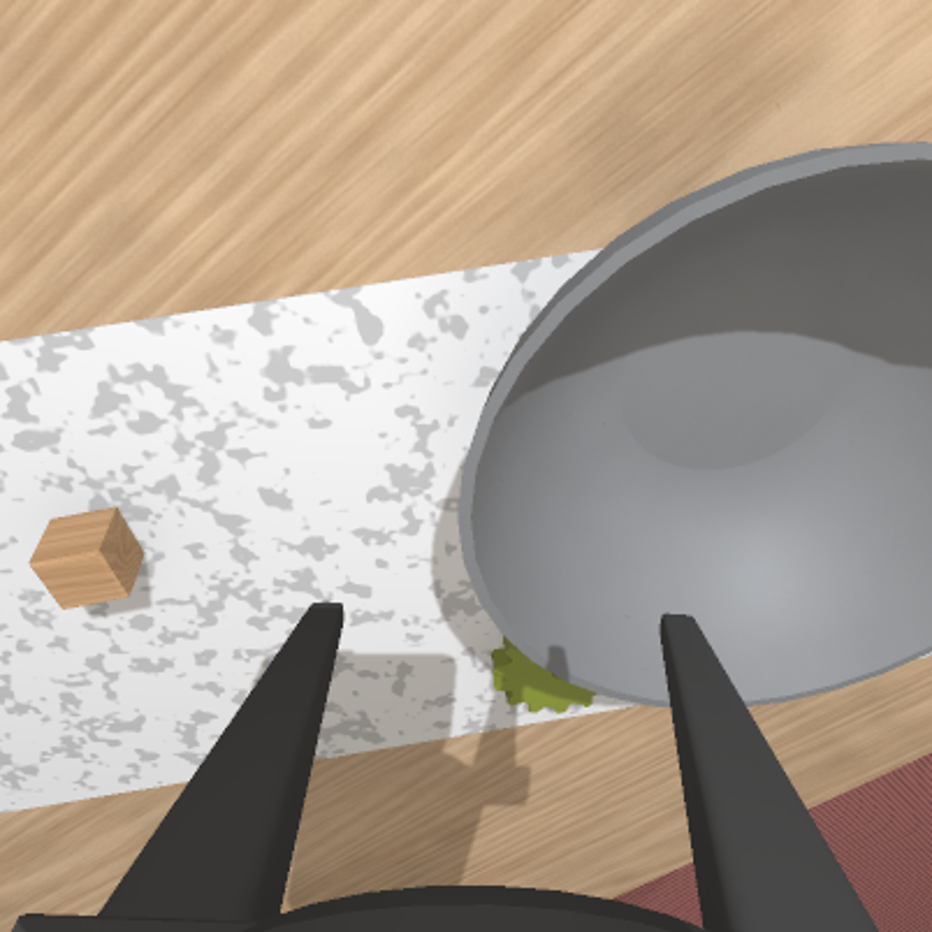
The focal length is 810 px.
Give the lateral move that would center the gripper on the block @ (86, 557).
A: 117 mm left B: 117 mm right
A
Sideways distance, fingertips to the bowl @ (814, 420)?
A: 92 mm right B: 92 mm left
A
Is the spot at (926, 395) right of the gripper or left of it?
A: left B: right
B
